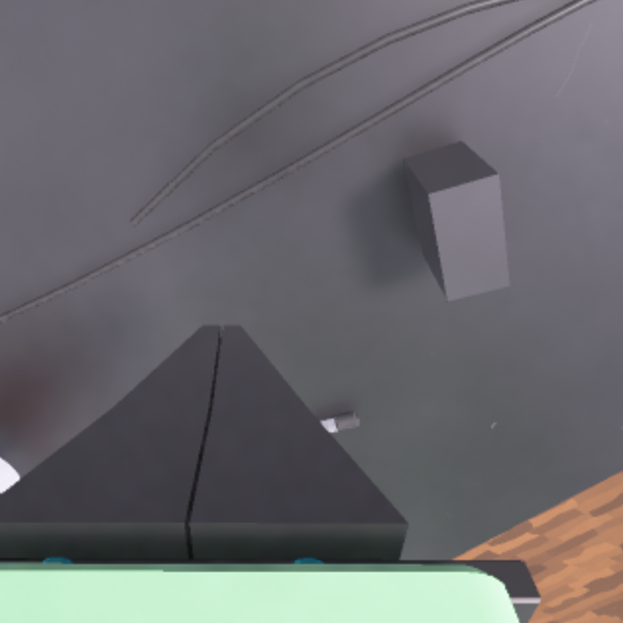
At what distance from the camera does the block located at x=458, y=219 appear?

Its depth is about 15.7 cm.

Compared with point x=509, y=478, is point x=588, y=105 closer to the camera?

Yes

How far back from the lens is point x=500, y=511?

Its depth is about 32.0 cm.

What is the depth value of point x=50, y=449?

It's 26.3 cm away.

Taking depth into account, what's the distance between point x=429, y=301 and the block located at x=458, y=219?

Somewhere around 6.6 cm.

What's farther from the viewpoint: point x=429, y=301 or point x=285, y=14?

Point x=429, y=301 is the farther one.

